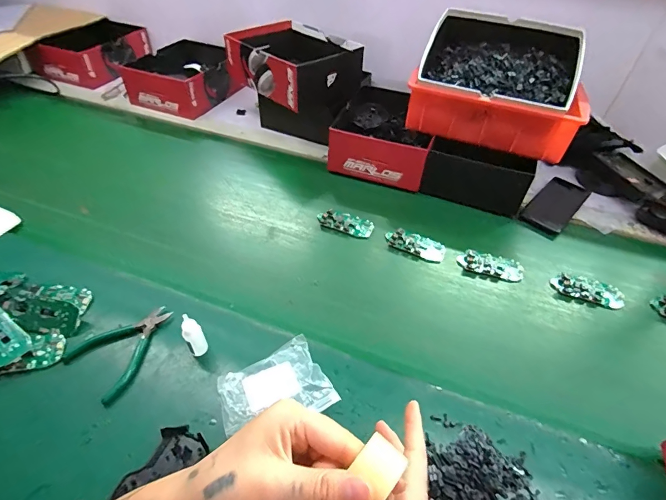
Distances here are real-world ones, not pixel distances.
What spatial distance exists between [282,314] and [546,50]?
0.650 meters

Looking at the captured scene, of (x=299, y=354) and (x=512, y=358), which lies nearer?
(x=299, y=354)

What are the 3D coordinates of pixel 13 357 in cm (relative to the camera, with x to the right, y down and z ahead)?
(-38.1, 12.8, 44.9)

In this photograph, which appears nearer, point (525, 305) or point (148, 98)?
point (525, 305)

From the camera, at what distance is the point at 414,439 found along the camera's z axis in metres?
0.306

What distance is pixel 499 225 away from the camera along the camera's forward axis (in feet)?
2.209

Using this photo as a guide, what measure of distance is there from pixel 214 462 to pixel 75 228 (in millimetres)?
557

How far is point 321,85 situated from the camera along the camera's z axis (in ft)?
2.521

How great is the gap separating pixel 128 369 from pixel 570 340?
1.915 feet

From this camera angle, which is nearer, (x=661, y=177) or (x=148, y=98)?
(x=661, y=177)

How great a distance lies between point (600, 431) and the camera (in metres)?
0.431

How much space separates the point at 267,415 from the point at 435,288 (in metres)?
0.390

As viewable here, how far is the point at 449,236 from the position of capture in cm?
67.7

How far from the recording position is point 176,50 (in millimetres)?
1001

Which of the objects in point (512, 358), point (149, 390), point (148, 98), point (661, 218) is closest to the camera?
point (149, 390)

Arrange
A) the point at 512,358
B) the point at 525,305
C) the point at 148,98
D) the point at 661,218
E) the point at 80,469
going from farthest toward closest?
the point at 148,98
the point at 661,218
the point at 525,305
the point at 512,358
the point at 80,469

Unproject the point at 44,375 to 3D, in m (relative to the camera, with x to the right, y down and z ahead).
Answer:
(-0.347, 0.151, 0.454)

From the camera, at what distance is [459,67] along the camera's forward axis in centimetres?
67.4

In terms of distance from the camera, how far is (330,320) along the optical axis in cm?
52.3

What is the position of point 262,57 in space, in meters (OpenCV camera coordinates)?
(-0.137, -0.378, 0.738)

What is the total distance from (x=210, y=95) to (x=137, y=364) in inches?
27.59

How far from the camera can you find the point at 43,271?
557 mm

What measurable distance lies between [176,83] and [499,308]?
808 millimetres
